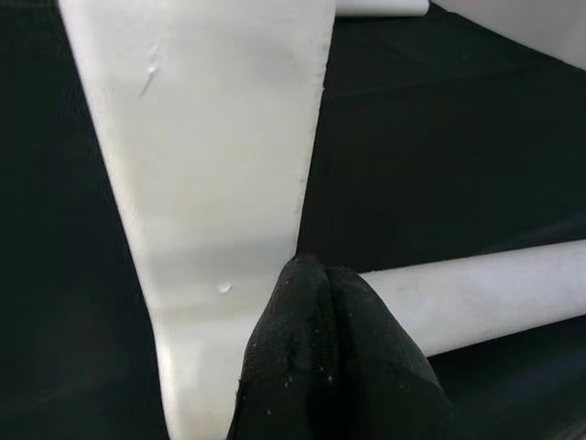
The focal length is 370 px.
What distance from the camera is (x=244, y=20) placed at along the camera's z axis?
0.221 ft

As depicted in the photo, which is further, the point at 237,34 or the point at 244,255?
the point at 244,255

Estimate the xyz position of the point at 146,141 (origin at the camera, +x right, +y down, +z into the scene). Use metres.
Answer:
(-0.030, -0.016, 0.075)

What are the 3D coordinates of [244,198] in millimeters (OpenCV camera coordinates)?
(-12, -5, 87)

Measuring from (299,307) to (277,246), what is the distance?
3.0cm

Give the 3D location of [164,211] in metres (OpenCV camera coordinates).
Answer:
(-0.031, -0.002, 0.086)

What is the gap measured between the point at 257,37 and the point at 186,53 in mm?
14

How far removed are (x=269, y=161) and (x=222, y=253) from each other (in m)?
0.030

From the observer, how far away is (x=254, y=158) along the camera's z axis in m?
0.081

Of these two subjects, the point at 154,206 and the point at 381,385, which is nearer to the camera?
the point at 381,385

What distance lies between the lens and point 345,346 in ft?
0.215

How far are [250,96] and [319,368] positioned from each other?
5.2 cm

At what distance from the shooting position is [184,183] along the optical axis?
3.24 inches

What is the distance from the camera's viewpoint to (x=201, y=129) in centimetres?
7.6

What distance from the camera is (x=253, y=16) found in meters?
0.067

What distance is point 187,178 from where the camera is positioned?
82 mm

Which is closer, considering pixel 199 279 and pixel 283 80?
pixel 283 80

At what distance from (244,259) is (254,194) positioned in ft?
0.070

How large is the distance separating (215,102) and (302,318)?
0.045 metres

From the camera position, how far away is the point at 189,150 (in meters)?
0.078

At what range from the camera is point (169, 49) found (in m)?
0.068
